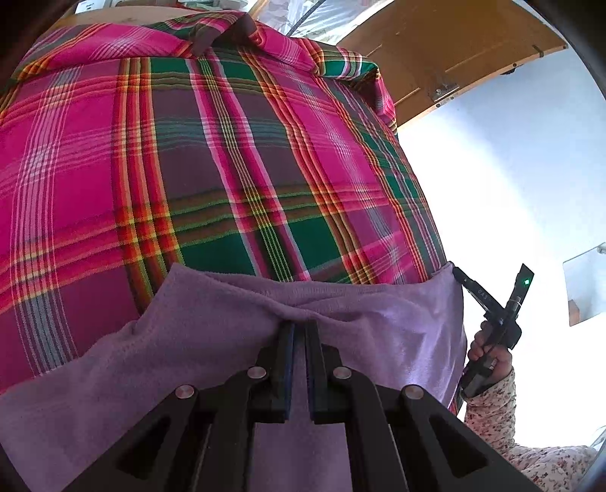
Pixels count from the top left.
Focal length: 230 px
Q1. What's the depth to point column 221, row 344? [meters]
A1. around 0.101 m

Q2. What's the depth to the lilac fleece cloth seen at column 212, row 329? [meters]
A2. around 0.100 m

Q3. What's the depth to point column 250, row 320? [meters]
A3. around 0.112 m

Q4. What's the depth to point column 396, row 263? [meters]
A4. around 0.228 m

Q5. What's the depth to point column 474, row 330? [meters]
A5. around 1.145 m

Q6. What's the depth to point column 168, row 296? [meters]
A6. around 0.090 m

